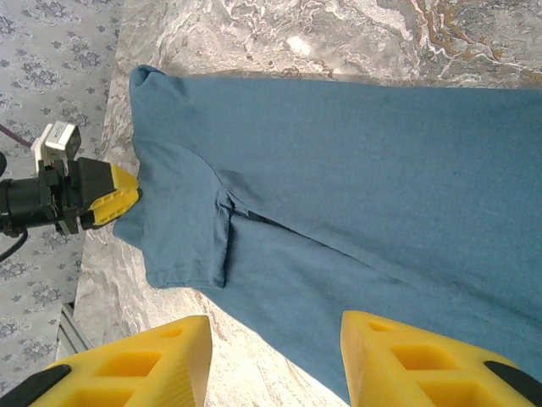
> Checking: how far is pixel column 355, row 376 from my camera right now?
8.1 cm
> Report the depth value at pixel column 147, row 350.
7.2 cm
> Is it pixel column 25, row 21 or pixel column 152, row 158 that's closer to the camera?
pixel column 152, row 158
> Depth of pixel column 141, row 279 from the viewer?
44.4 cm
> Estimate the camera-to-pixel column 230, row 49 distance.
35.3 cm
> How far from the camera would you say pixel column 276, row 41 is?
30.7 cm
